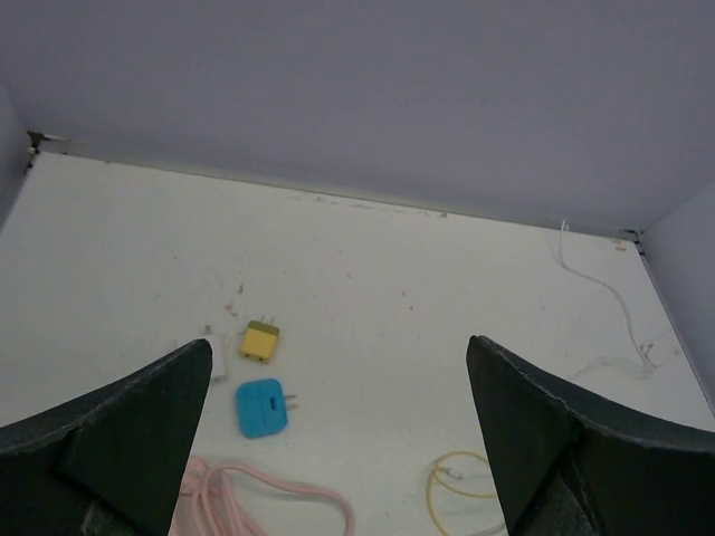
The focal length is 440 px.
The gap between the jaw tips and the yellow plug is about 431 mm.
